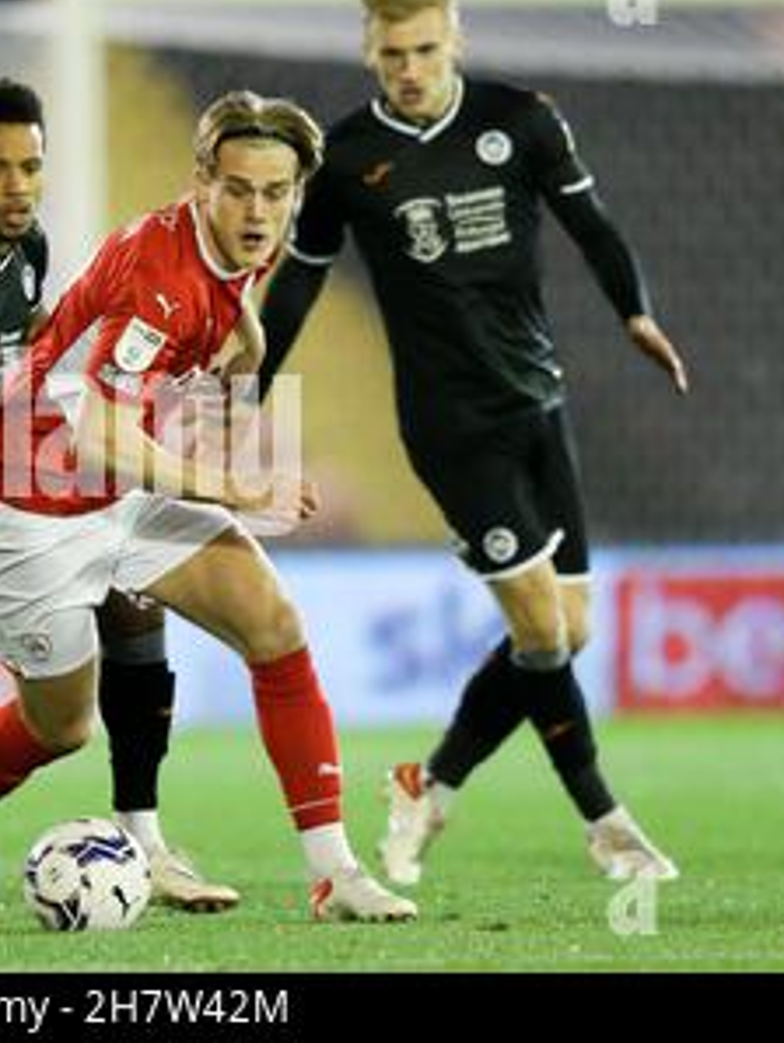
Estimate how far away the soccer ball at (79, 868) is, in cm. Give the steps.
Opposite edges: (22, 874), (151, 874)
Real size ≈ 26.0 cm
Size in pixels = 151 − 22 = 129 px
Focal length ≈ 3470 px
Distance from the camera = focal length × real size ÷ size in pixels = 3470 × 26.0 ÷ 129 = 699.4 cm
